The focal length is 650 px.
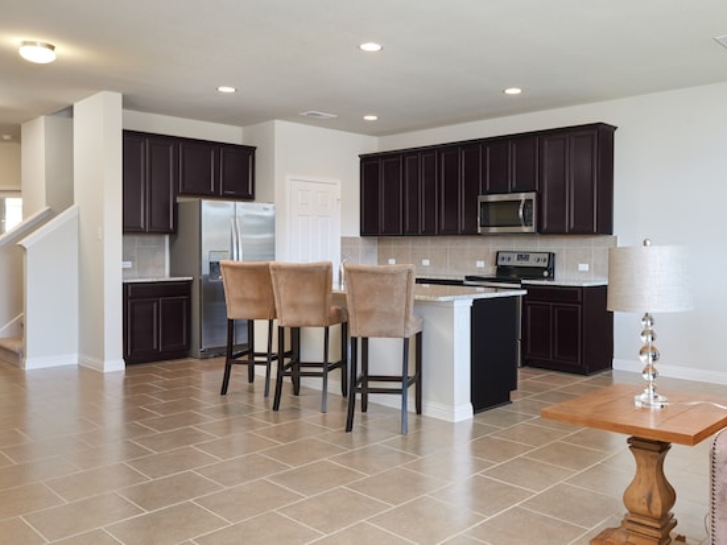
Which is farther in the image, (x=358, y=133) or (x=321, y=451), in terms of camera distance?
(x=358, y=133)

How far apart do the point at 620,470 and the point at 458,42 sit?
10.5 ft

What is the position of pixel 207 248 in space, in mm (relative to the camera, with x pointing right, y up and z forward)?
(-1709, 261, 7164)

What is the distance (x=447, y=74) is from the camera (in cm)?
574

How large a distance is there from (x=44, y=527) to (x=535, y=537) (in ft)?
6.93

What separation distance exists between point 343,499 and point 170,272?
5098 millimetres

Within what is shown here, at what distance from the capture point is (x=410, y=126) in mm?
8251

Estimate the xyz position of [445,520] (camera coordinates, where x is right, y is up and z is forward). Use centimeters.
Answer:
(37, -111, 288)

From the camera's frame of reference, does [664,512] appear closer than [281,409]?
Yes

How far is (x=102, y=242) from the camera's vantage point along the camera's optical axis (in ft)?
21.7

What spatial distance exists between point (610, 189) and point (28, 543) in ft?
19.0

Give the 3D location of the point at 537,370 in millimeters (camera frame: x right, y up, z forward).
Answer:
(1770, -992, 6520)

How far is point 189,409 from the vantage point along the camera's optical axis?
492 centimetres

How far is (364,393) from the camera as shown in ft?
14.7

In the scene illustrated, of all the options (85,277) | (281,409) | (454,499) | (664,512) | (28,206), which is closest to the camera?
(664,512)

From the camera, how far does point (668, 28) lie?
4427 millimetres

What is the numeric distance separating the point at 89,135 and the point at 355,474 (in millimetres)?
5033

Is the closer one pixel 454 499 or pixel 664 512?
pixel 664 512

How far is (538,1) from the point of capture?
401 centimetres

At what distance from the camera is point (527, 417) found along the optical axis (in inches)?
183

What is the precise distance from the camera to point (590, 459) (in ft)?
12.1

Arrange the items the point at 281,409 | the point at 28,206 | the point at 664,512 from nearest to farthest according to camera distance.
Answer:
the point at 664,512 → the point at 281,409 → the point at 28,206

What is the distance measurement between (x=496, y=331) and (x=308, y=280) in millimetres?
1480
